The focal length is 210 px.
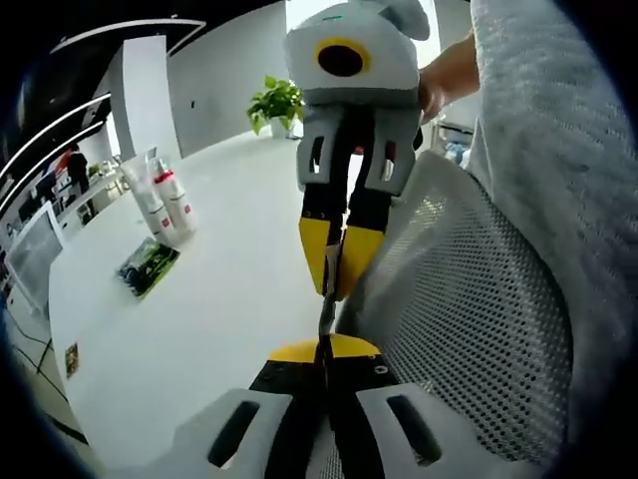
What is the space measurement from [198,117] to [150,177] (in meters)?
3.232

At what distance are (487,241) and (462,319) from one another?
56 mm

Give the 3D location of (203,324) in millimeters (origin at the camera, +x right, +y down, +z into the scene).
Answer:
(-143, 102, 209)

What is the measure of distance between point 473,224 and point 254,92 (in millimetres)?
2979

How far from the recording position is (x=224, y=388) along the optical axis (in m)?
0.151

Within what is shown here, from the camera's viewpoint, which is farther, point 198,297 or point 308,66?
point 198,297

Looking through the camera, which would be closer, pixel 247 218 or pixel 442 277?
pixel 442 277

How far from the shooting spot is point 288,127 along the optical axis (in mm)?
1000

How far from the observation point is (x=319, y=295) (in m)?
0.243

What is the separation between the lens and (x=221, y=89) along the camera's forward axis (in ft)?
7.124

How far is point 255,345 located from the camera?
0.192 m

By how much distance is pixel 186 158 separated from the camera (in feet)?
3.327

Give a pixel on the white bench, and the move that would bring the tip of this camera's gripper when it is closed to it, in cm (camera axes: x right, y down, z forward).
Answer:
(219, 279), offset (-14.2, 0.6, 14.2)

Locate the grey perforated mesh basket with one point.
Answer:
[469,319]

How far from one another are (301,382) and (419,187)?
0.724 ft

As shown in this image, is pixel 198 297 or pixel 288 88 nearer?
pixel 198 297

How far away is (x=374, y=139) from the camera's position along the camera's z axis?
11.9 centimetres

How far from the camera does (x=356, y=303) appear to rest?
0.758 feet

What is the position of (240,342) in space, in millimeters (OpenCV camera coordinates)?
(-88, 110, 194)
